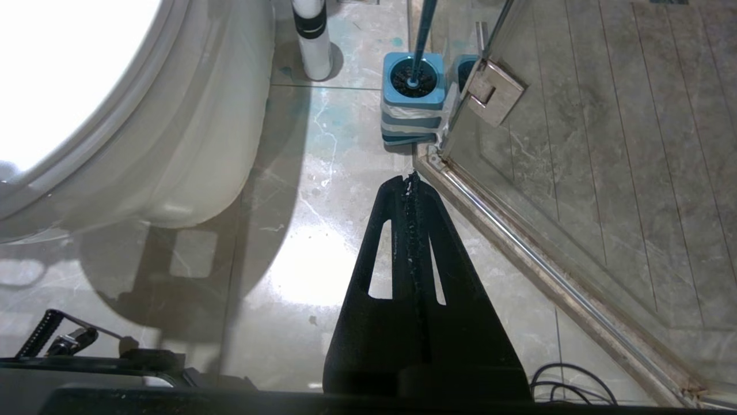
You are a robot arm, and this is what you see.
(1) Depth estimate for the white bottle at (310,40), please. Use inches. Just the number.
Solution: 26.3
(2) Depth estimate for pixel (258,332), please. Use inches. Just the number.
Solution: 24.8
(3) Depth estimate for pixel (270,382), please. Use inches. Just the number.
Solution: 23.9
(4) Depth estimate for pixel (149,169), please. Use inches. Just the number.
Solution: 12.4
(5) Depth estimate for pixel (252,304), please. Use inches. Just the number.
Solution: 25.4
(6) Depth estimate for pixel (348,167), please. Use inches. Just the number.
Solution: 28.4
